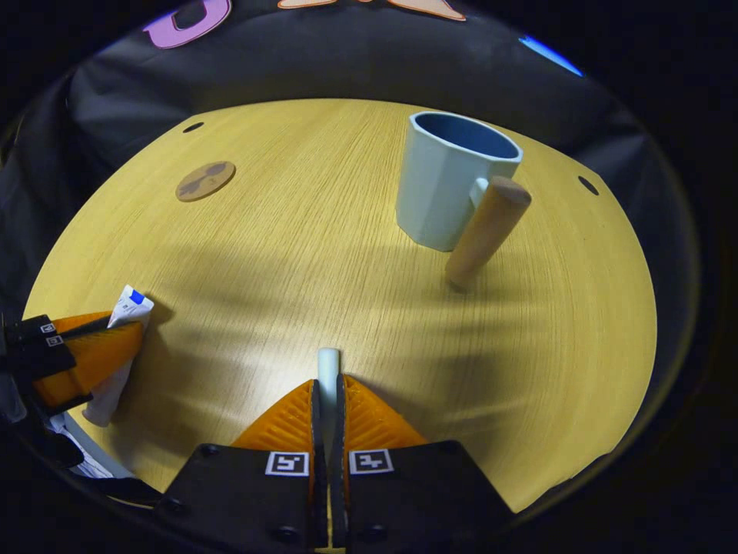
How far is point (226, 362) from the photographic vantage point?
14.0 centimetres

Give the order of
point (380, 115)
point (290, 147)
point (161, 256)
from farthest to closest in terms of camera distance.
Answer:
point (380, 115), point (290, 147), point (161, 256)

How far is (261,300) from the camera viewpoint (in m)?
0.17

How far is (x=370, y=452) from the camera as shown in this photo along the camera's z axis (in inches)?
2.39

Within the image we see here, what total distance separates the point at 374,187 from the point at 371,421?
0.735 feet

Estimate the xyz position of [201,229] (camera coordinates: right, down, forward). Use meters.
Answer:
(-0.164, -0.056, 0.199)

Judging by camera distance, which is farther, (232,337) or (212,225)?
(212,225)

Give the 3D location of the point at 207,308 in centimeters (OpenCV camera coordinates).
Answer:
(-12.4, 2.7, 15.9)

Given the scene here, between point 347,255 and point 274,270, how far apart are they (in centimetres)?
5.8

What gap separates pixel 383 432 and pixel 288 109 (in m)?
0.56

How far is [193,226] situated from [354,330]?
0.20 meters

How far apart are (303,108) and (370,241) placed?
0.41m

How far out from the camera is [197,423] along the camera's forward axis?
0.370ft

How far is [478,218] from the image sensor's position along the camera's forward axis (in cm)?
11.1

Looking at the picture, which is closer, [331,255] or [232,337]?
[232,337]

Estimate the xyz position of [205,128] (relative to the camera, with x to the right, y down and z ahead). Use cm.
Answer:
(-32.6, -36.9, 34.6)

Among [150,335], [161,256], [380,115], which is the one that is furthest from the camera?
[380,115]

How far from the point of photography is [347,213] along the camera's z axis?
0.699ft

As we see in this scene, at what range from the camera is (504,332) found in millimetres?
163

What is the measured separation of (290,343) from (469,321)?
0.13 metres

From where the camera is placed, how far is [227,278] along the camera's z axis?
0.17 m

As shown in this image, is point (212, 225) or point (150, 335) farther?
point (212, 225)

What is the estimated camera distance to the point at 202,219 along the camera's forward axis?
0.676 ft
